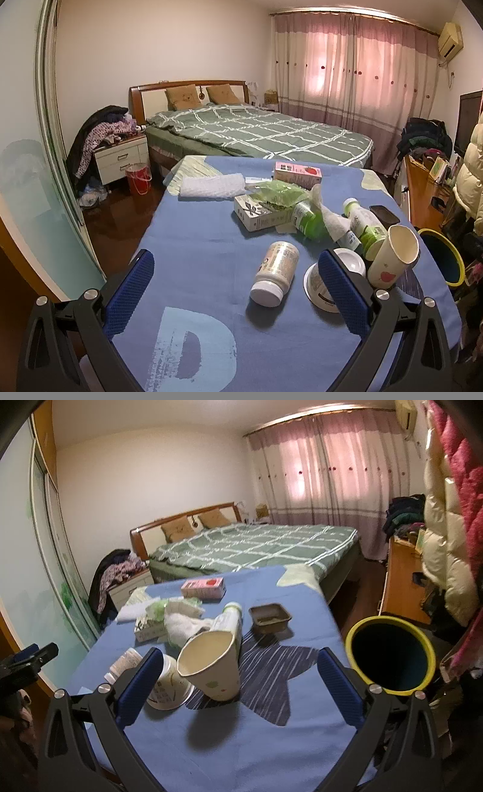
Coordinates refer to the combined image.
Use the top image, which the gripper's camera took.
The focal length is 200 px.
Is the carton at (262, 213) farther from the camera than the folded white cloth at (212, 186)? no
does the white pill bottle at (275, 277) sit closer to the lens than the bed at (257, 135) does yes
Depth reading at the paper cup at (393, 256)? Somewhere near 20.0 cm.
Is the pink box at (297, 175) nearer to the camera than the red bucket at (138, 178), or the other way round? Going with the pink box.
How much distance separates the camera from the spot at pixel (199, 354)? 17.0 cm from the camera.
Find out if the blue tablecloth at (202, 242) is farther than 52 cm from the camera no
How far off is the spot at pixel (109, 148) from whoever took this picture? 156.2 cm or so.
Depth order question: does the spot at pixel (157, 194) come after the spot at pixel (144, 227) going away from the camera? yes
